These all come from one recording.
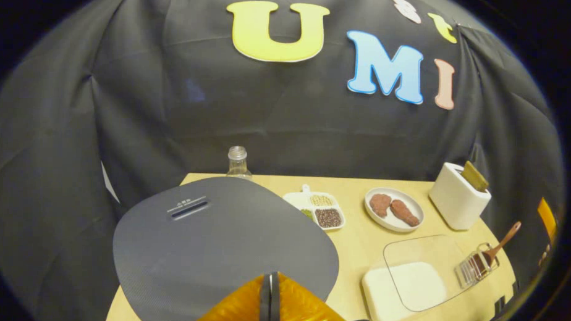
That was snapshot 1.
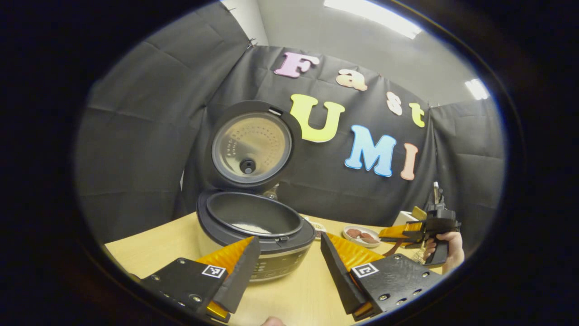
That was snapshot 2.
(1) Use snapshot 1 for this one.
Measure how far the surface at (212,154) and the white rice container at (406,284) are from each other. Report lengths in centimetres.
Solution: 81.6 cm.
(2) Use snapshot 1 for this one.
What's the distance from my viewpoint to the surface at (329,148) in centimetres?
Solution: 83.4 cm.
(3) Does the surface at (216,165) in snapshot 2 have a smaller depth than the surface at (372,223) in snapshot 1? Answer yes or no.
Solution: Yes.
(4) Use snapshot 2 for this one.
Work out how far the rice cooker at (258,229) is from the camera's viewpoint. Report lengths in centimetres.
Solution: 39.1 cm.
